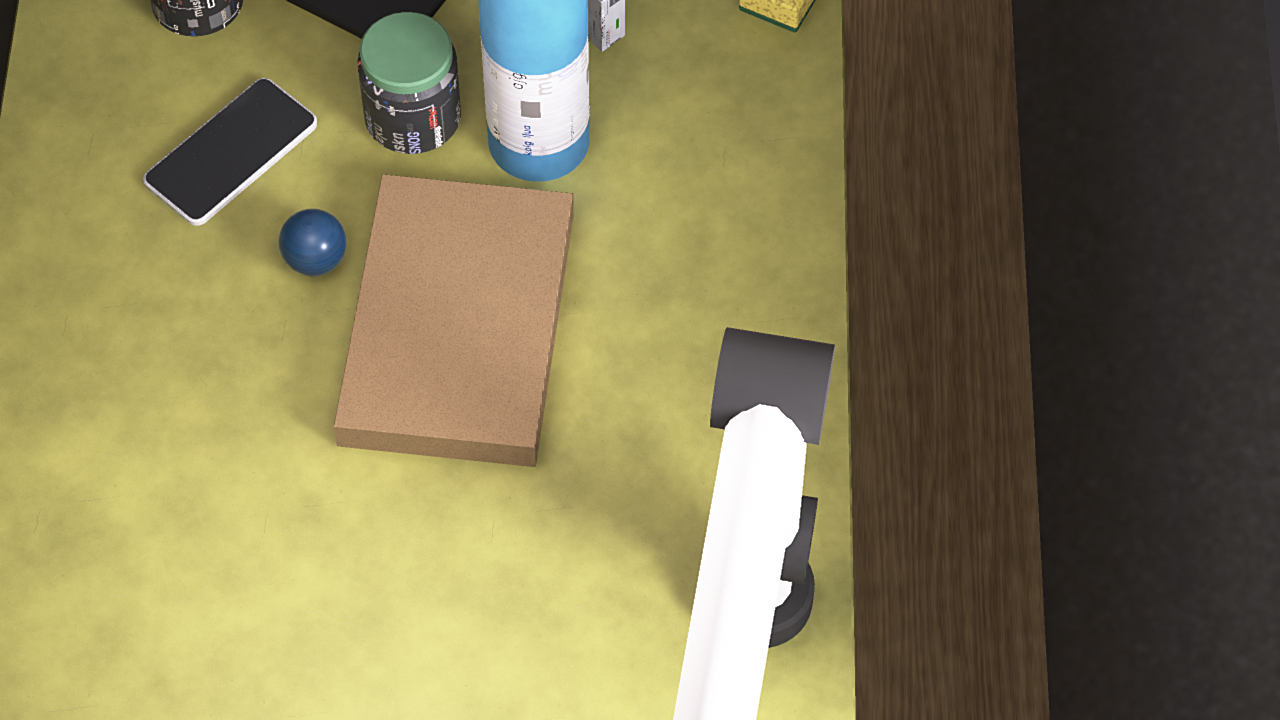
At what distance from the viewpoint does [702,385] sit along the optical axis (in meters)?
2.37

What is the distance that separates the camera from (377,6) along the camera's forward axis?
2.55 metres

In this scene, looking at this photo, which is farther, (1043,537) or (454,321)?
(1043,537)

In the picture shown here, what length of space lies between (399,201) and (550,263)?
14.1 centimetres

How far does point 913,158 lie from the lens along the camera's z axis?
134.43 inches

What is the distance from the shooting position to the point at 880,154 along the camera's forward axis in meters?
3.42

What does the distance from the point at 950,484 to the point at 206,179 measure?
1066mm

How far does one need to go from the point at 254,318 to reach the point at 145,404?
0.12 m

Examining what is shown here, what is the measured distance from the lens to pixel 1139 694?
2.50 metres

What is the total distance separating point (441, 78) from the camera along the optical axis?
7.915 feet

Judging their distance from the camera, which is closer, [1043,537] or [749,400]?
[749,400]

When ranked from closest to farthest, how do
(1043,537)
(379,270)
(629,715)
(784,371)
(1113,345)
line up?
(784,371), (629,715), (379,270), (1113,345), (1043,537)

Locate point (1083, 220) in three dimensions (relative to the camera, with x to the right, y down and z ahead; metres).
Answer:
(0.445, -0.140, 2.895)

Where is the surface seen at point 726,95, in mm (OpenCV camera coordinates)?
(76, -231, 2518)

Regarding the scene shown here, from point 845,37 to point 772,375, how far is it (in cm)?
172.5

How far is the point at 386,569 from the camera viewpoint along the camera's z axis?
228.5 centimetres

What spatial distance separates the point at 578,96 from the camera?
94.24 inches
